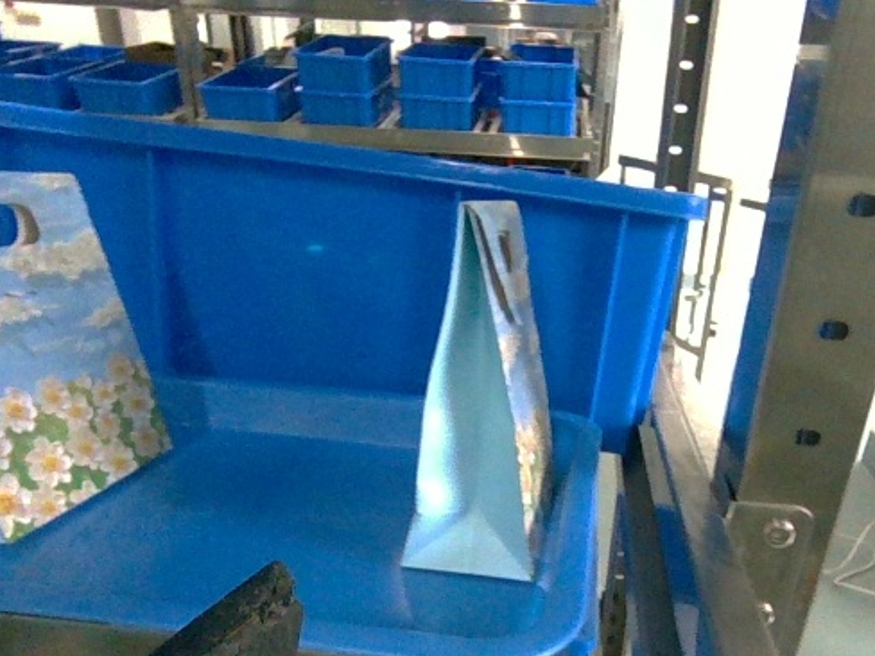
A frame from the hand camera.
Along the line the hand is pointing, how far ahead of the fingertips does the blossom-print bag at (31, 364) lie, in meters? 0.214m.
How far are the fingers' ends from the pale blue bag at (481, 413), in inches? 7.8in.
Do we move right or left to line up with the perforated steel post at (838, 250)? Right.
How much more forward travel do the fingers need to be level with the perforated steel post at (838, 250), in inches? 7.7in.
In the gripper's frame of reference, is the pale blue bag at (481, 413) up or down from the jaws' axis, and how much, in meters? 0.073m down.
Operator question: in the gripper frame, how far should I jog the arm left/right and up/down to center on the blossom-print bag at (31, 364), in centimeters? 23.9cm to the left, then 6.6cm down.
